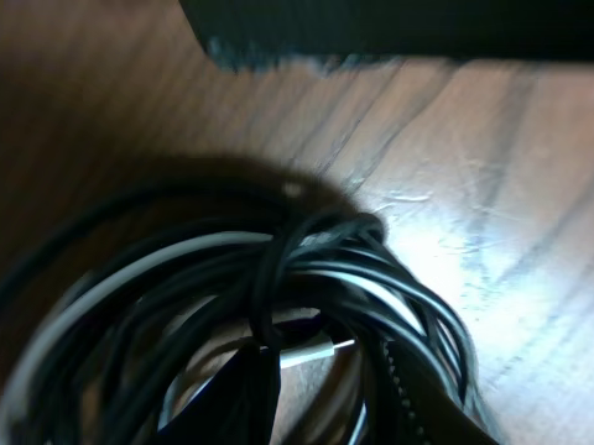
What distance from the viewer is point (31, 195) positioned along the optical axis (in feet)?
0.33

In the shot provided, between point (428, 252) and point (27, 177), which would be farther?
point (428, 252)

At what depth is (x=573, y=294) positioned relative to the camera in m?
0.14

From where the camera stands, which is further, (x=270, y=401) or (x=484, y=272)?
(x=484, y=272)

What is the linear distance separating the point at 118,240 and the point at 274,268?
4.0 centimetres

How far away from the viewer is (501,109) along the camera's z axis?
11.6 centimetres

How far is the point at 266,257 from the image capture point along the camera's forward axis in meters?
0.10

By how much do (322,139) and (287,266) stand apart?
0.116 feet

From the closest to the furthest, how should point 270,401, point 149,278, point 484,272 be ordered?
point 270,401 < point 149,278 < point 484,272

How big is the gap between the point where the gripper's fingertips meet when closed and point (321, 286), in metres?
0.02

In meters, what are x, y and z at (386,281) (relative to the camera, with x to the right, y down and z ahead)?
(0.025, 0.016, 0.111)

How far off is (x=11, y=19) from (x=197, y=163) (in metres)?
0.05

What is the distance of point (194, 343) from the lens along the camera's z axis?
0.10 meters

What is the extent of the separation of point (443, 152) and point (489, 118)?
0.02 meters

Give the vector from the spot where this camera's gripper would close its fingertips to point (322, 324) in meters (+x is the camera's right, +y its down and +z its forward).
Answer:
(0.002, -0.004, 0.021)

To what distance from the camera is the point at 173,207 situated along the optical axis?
0.11m

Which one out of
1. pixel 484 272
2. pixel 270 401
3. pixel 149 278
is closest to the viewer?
pixel 270 401

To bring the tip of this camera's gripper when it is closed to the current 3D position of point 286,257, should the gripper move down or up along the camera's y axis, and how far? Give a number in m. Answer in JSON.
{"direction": "up", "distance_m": 0.025}

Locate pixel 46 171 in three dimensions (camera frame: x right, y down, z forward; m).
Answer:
(-0.059, -0.012, 0.099)

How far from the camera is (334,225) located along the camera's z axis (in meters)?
0.11

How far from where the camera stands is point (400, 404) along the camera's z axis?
0.07 meters

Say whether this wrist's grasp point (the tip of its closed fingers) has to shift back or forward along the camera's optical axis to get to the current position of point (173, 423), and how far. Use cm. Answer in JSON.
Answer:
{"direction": "back", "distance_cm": 3.3}

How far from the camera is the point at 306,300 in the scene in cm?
10.8

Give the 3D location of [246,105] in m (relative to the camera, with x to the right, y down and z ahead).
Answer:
(-0.013, -0.030, 0.103)

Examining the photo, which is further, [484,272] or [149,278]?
[484,272]

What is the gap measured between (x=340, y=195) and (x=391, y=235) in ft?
0.07

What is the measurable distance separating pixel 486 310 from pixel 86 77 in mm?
134
